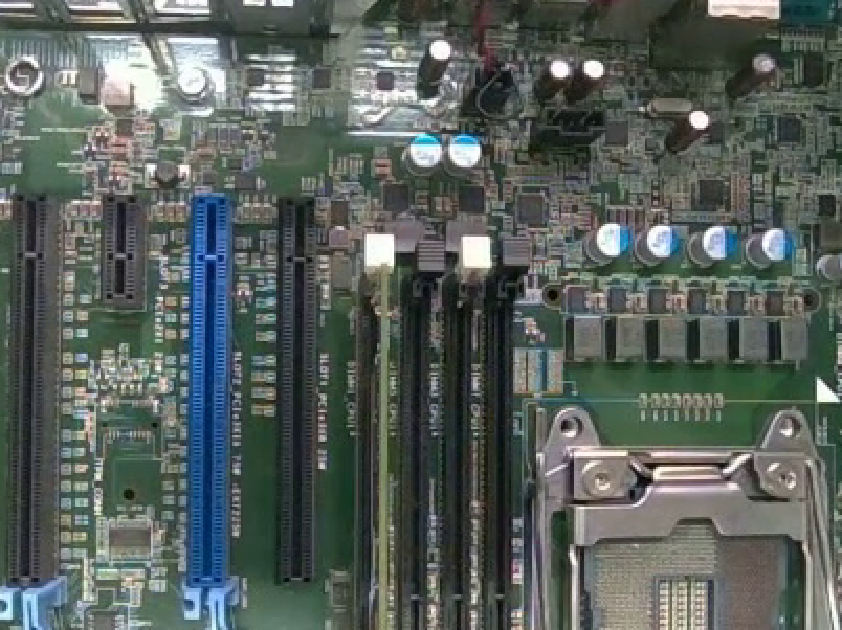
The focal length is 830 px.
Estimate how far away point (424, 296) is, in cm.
19.5
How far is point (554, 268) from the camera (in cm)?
20.5
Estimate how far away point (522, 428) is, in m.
0.203
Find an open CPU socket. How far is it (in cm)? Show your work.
Location: (688, 597)
Opposite edges: (528, 615), (838, 615)
Size in pixels = 838 - 528 = 310 px
Real size ≈ 7.8 cm
Distance = focal length × real size / size in pixels = 830 × 7.8 / 310 = 20.9 cm
